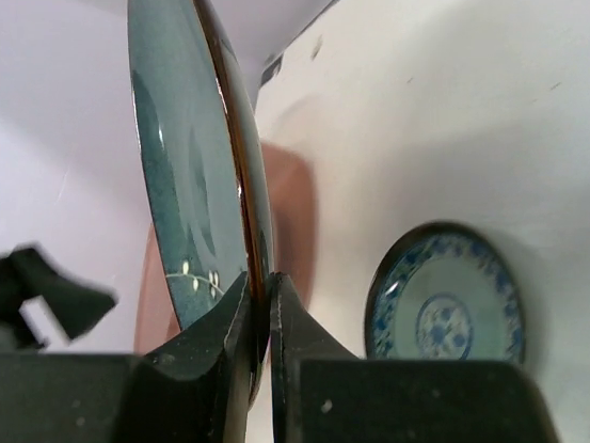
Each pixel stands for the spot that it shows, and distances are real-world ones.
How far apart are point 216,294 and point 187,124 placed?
0.08 meters

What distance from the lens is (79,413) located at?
31 mm

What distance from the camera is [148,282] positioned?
0.78m

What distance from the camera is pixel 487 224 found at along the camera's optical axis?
28.3 centimetres

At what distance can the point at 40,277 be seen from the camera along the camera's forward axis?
1.184 feet

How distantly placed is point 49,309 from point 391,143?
0.35 m

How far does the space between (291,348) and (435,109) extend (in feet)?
1.05

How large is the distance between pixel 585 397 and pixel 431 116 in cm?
23.4

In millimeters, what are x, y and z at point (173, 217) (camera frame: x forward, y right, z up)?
(226, -66, 2)

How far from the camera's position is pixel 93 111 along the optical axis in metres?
0.77

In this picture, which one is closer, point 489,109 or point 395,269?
point 489,109

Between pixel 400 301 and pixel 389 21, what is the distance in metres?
0.30

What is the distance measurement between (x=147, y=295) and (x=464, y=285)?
2.039 feet

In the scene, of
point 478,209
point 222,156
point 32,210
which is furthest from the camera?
point 32,210

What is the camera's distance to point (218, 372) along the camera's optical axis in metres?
0.07

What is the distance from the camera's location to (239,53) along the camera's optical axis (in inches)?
34.62

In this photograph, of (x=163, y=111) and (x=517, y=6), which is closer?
(x=163, y=111)

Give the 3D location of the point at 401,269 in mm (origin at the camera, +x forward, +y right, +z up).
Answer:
(340, 86, -39)

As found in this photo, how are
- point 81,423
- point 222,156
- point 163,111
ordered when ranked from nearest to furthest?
point 81,423 < point 222,156 < point 163,111

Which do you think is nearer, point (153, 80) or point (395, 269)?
point (153, 80)

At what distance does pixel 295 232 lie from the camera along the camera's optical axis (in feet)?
1.83

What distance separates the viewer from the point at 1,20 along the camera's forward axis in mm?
709

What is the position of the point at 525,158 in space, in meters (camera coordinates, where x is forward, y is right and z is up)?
(0.267, 0.145, 0.040)
